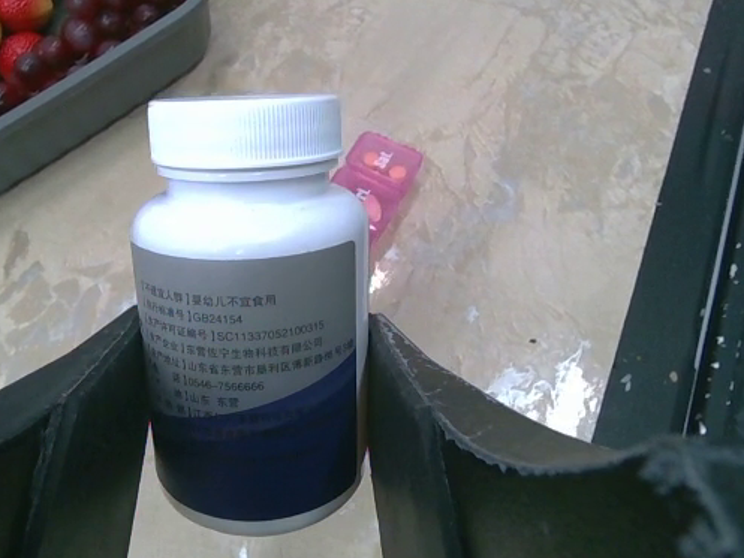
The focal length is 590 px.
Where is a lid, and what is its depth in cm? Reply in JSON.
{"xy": [250, 130], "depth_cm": 10.2}
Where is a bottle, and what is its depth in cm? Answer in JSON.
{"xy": [250, 250], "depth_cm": 10.2}
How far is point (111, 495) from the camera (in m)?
0.105
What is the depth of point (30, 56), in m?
0.359
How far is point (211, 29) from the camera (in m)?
0.436
